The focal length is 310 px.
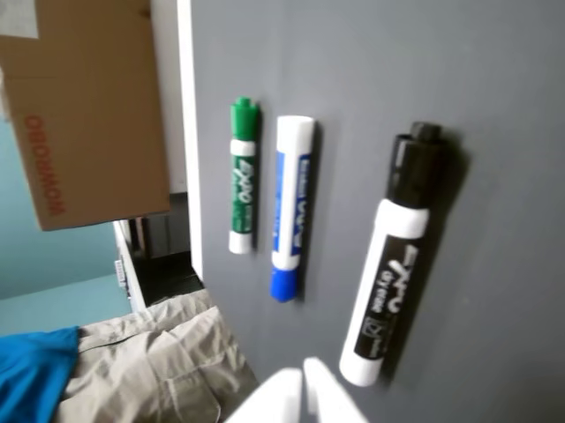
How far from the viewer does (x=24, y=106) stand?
443 millimetres

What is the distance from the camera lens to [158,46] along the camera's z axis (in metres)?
0.487

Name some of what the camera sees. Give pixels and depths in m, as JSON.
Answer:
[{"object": "dark grey mat", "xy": [493, 89], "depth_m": 0.088}, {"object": "black-capped marker", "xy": [395, 256], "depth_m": 0.112}]

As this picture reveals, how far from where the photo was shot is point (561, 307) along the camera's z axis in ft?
0.271

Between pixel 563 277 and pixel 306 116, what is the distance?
0.124m

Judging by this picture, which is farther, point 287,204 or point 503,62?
point 287,204

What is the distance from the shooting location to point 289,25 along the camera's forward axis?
0.163 meters

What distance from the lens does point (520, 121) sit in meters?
0.084

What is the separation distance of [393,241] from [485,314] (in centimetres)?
3.7

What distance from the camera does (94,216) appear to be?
1.849 ft

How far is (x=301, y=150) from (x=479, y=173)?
0.270 ft

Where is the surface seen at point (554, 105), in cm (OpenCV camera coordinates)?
(6.9, -2.8, 7.6)

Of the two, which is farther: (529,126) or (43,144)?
(43,144)

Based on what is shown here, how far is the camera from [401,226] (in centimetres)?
10.8

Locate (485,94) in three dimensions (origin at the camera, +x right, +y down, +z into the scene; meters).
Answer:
(0.060, -0.036, 0.090)

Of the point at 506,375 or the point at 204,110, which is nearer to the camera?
the point at 506,375

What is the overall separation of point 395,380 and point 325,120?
12.7cm

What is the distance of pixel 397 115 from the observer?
0.382 feet
